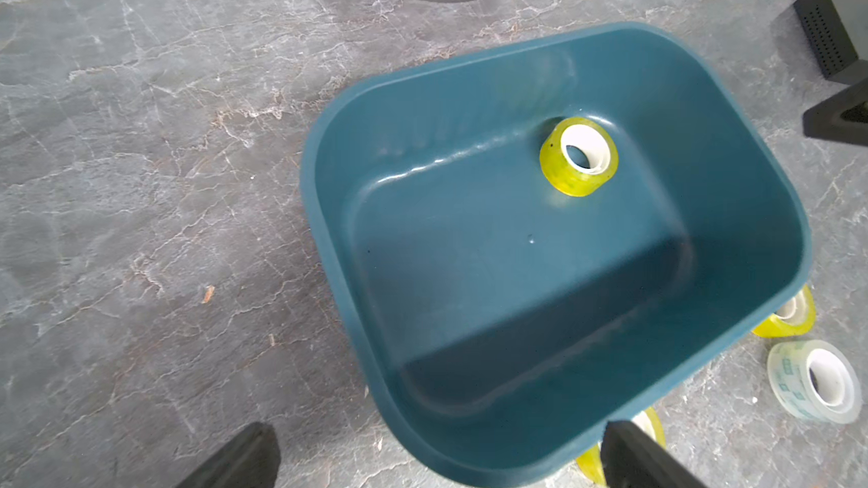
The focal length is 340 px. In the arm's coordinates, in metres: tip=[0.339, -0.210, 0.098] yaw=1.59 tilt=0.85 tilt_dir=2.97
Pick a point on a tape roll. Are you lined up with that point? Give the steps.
Tape roll: at (577, 133)
Where the gripper would land if lowered straight down: (421, 433)
Error right in the image ≈ 0.115 m
Error up in the image ≈ 0.165 m
Image right, in the arm's axes = (cos(yaw), sin(yaw)) = (cos(1.59), sin(1.59)) = (-0.019, 1.000)
Image up, in the arm's axes = (-sin(yaw), cos(yaw)) = (-1.000, -0.019)
Move = error right · image right + error up · image up = 0.115 · (-0.019, 1.000) + 0.165 · (-1.000, -0.019) = (-0.167, 0.112) m
Target = tip + move = (0.339, -0.210) + (-0.167, 0.112) = (0.172, -0.098) m
Length of the move = √((-0.167)² + 0.112²) = 0.201 m
Lined up (within 0.02 m)? 0.201 ≥ 0.02, so no
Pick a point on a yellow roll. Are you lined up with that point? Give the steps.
Yellow roll: at (791, 322)
Where the gripper would land if lowered straight down: (421, 433)
Error right in the image ≈ 0.258 m
Error up in the image ≈ 0.050 m
Image right, in the arm's axes = (cos(yaw), sin(yaw)) = (cos(1.59), sin(1.59)) = (-0.019, 1.000)
Image up, in the arm's axes = (-sin(yaw), cos(yaw)) = (-1.000, -0.019)
Move = error right · image right + error up · image up = 0.258 · (-0.019, 1.000) + 0.050 · (-1.000, -0.019) = (-0.055, 0.257) m
Target = tip + move = (0.339, -0.210) + (-0.055, 0.257) = (0.284, 0.047) m
Length of the move = √((-0.055)² + 0.257²) = 0.263 m
Lined up (within 0.02 m)? 0.263 ≥ 0.02, so no
